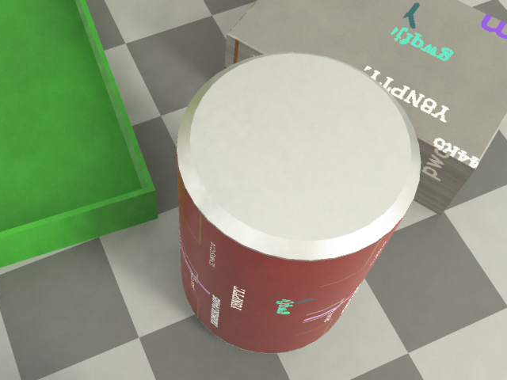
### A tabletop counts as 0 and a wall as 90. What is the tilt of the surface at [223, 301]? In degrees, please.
90

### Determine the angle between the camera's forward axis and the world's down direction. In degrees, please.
29

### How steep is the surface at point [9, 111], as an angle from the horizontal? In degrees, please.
0

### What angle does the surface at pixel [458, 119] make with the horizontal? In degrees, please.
0

